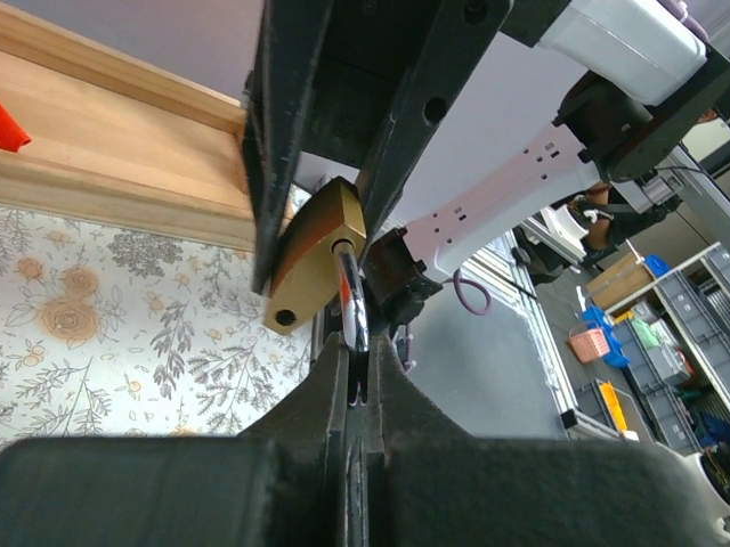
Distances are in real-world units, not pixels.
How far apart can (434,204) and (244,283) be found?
439 mm

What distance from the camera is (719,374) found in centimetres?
337.5

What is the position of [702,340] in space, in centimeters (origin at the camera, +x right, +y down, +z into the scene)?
(248.5, 49.2, 355.9)

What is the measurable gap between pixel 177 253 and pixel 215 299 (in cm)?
6.4

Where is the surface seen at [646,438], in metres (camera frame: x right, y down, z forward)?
(1.760, 1.032, 3.022)

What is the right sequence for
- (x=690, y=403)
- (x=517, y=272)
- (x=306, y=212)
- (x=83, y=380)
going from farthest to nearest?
(x=690, y=403) > (x=517, y=272) > (x=83, y=380) > (x=306, y=212)

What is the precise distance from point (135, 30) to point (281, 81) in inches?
24.64

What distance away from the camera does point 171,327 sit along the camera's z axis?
0.464m

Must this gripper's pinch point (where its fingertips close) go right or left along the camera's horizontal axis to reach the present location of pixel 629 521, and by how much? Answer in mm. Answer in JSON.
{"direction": "right", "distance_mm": 18}

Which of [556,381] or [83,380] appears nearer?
[83,380]

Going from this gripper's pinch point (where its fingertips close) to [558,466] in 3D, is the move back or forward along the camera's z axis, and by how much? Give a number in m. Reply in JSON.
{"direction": "back", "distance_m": 0.116}

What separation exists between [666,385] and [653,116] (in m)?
3.775

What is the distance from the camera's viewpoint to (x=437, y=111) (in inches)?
6.75

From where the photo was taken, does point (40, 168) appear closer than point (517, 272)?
Yes

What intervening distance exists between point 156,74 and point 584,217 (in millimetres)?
1252

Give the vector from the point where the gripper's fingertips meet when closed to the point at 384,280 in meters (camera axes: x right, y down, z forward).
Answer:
(0.023, -0.012, 0.384)

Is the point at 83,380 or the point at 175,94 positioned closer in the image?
the point at 83,380

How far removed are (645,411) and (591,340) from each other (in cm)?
78.4

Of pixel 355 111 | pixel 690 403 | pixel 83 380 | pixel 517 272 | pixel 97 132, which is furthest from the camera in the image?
pixel 690 403

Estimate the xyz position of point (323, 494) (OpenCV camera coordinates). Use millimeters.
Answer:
(-4, 22, 50)

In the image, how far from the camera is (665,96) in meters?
0.391

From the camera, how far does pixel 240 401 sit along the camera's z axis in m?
0.463

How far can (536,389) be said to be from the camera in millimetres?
856

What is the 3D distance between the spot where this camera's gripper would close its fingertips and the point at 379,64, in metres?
0.103

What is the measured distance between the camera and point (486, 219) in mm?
487

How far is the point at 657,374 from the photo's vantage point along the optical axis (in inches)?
139.54

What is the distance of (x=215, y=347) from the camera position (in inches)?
18.98
